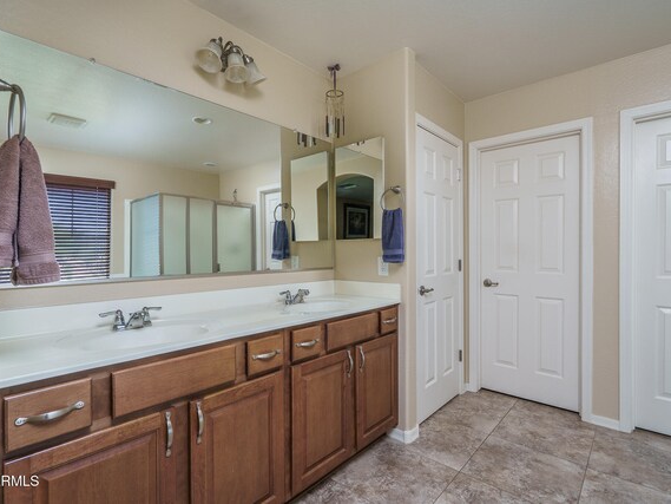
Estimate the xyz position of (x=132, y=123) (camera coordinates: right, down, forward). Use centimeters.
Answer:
(-93, -59, 158)

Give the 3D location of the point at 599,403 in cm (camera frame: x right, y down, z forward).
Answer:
(179, 102, 239)

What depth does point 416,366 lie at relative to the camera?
2.30m

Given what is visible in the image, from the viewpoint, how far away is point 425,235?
95.2 inches

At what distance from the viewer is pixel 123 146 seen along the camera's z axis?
5.09ft

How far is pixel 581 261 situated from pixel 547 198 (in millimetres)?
510

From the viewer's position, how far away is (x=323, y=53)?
2194 mm

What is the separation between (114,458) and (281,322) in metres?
0.69

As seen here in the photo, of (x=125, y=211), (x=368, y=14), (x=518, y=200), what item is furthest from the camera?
(x=518, y=200)

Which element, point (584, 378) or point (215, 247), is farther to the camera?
point (584, 378)

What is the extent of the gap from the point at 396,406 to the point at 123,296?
1653 millimetres

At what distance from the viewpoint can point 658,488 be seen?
1755 mm

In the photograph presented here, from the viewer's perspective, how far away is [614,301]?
2.34 m

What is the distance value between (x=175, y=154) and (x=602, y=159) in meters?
2.67

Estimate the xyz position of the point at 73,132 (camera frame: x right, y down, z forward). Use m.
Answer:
(-1.07, -0.49, 1.41)

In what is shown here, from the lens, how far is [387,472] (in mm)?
1867

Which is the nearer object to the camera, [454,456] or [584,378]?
[454,456]

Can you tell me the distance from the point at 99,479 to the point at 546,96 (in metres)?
3.28

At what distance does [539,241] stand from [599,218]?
1.32 ft

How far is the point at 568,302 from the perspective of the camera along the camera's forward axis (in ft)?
8.38

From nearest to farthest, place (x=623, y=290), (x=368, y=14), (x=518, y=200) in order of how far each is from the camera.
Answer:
(x=368, y=14)
(x=623, y=290)
(x=518, y=200)

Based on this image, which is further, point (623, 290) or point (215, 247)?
point (623, 290)

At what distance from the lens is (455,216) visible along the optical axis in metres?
2.81
